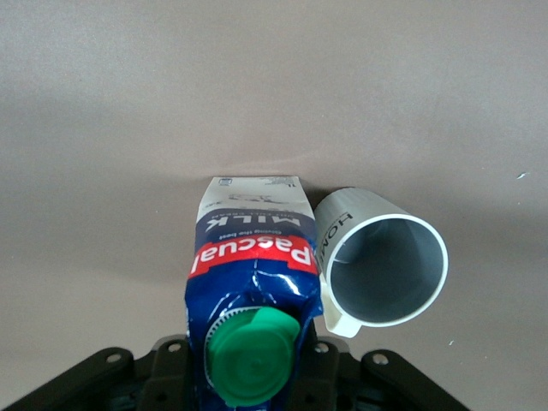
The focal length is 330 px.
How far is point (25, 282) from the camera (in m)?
0.305
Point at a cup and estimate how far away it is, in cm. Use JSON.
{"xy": [385, 270], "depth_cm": 27.8}
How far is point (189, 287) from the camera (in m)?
0.120
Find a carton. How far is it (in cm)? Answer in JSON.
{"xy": [248, 248], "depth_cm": 12.7}
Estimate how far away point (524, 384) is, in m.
0.370
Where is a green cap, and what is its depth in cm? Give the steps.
Pixel: (253, 355)
Opposite edges: (204, 357), (294, 357)
Size in pixels = 294 − 204 = 90 px
True size ≈ 3.0 cm
Depth = focal length × true size ÷ size in pixels = 330 × 3.0 ÷ 90 = 11.0 cm
